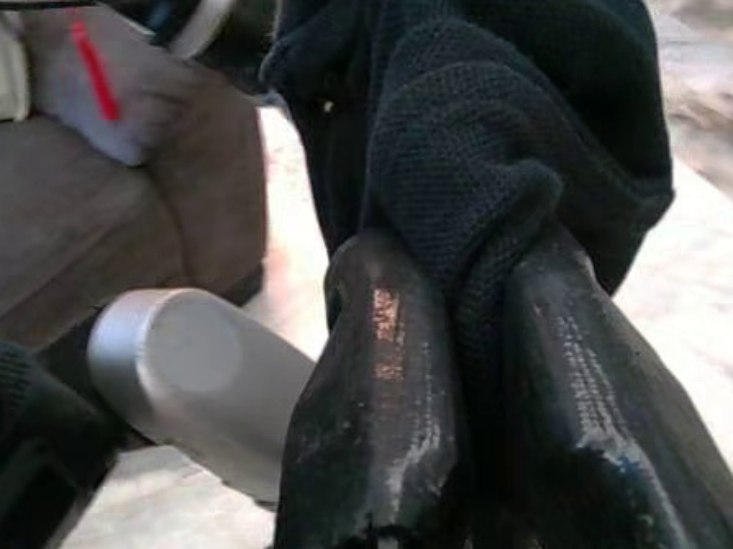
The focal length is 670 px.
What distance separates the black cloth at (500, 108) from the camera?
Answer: 8.0 cm
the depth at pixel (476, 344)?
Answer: 6.7 cm
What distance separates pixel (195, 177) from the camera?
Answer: 90.6 cm
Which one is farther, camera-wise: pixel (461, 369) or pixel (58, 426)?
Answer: pixel (58, 426)
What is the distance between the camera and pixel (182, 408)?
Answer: 33.5 cm
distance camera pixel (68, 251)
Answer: 82.8 cm
